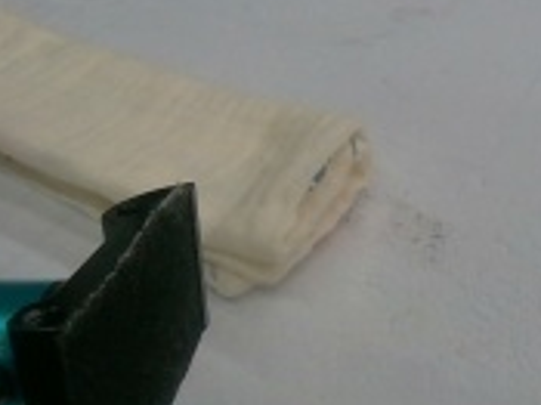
**Please tell me the depth of point [57, 72] as seen from the camera. I need it in cm. Format: JSON**
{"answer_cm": 26.9}

**Please tell me the depth of point [20, 217] as seen from the camera. I need it in cm. Format: JSON**
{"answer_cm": 23.7}

**Please tell me the depth of point [520, 122] as seen from the camera. I need it in cm. Format: JSON**
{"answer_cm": 26.5}

**Please tell me the depth of point [4, 26] as seen from the camera. I need it in cm. Format: JSON**
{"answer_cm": 29.8}

**Please tell me the depth of point [455, 251] as seen from the camera. I need it in cm. Format: JSON**
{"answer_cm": 21.5}

**Please tell me the depth of point [295, 159] as seen from the camera. I need it in cm. Format: JSON**
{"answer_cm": 21.3}

